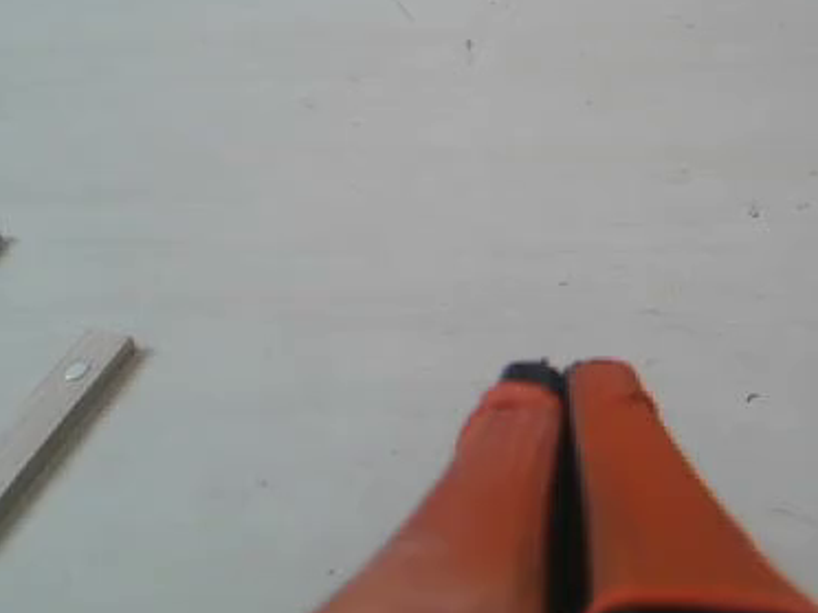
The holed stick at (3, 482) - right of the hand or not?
nope
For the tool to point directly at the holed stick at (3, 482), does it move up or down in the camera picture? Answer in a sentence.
Shift down.
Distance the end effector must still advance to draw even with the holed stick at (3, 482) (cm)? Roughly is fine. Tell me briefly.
Approximately 18 centimeters.
